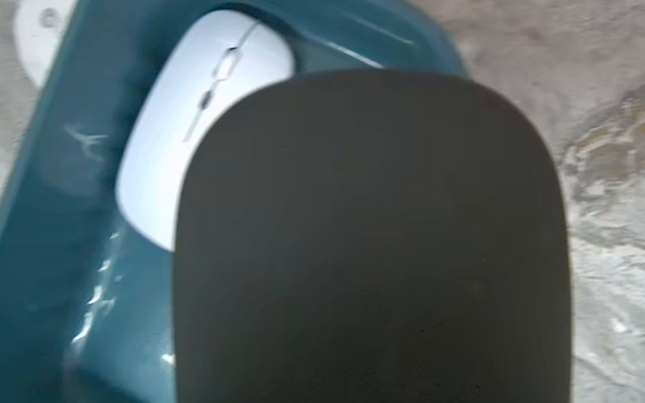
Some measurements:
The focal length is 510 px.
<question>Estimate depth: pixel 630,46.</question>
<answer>0.218m</answer>
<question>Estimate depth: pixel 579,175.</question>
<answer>0.227m</answer>
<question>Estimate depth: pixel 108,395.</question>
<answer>0.283m</answer>
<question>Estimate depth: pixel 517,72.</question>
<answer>0.229m</answer>
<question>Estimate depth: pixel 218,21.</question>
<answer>0.229m</answer>
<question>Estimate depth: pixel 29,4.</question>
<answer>0.252m</answer>
